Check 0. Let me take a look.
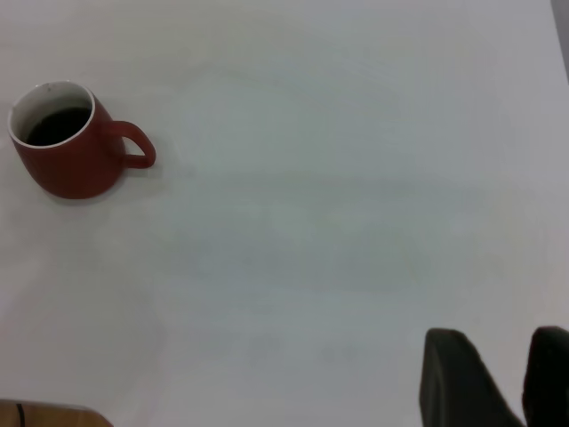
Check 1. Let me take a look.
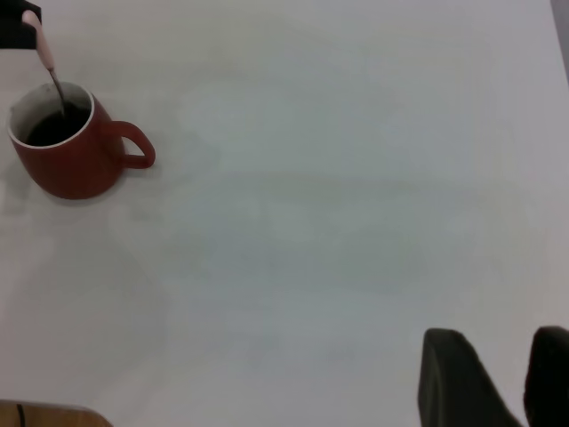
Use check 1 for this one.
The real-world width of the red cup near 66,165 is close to 9 centimeters.
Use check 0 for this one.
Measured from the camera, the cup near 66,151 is 50 centimeters away.
